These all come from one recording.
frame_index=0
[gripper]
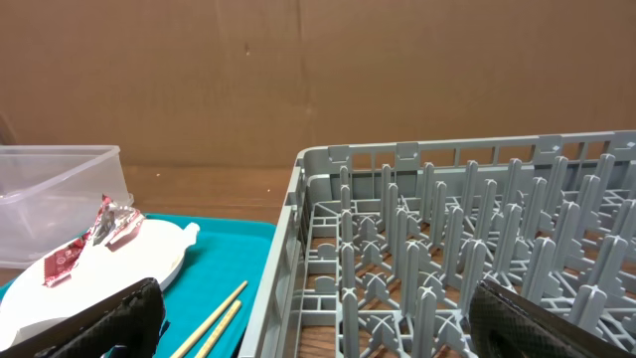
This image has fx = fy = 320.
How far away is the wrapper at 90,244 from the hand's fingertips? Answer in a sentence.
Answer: I estimate 42.1 centimetres.
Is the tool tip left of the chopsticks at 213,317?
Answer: nope
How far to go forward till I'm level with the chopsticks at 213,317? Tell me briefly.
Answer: Roughly 15.6 centimetres ahead of the tips.
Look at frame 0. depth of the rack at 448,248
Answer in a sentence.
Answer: I'd say 31.9 centimetres.
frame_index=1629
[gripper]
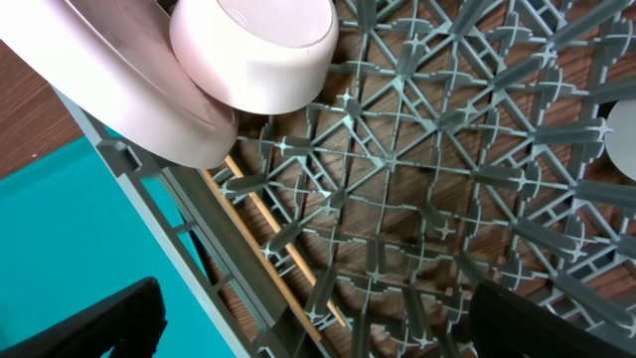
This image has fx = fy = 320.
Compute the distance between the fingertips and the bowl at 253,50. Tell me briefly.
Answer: roughly 14.8 centimetres
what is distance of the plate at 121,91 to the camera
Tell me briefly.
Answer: Close to 13.4 centimetres.
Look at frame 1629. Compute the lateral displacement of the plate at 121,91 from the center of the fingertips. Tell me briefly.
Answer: Close to 8.2 centimetres left.
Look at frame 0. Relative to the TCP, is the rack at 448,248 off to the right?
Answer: yep
